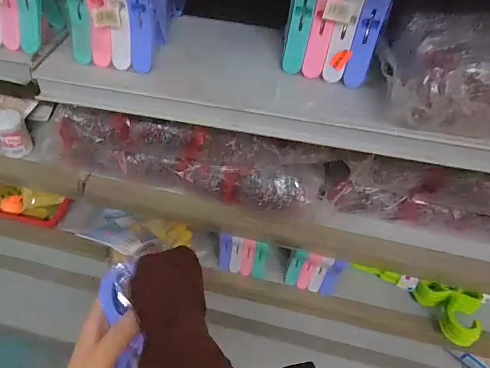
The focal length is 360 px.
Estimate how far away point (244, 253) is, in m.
0.731
